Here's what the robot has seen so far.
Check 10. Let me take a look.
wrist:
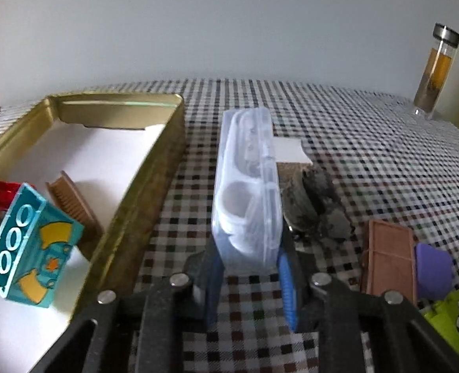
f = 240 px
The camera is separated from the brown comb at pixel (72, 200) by 15.4 cm.
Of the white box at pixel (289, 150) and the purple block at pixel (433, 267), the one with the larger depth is the white box.
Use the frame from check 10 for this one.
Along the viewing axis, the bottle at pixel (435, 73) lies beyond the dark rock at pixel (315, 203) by 16.2 cm.
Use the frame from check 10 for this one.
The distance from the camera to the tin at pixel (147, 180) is 14.5 cm.
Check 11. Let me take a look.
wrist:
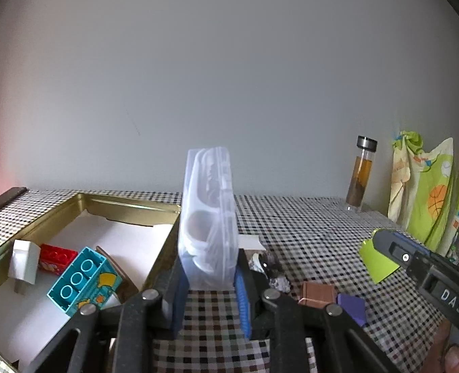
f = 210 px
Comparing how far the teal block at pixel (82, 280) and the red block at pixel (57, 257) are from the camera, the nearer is the teal block.
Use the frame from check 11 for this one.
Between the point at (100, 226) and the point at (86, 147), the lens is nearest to the point at (100, 226).
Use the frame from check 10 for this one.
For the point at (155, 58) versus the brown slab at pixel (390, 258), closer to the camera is the brown slab at pixel (390, 258).
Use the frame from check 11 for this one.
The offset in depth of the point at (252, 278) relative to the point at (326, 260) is -19.9 cm.
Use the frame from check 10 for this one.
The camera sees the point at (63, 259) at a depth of 11.4 cm.
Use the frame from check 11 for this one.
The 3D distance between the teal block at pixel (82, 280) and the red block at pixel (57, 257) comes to 8.7 cm.
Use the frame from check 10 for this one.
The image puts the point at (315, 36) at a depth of 34.8 cm.
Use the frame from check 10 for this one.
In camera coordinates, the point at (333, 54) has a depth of 37.3 cm.
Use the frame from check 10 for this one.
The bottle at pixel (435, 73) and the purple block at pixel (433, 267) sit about 43.4 cm from each other.
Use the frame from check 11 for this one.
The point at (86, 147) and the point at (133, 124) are 13.4 cm apart.
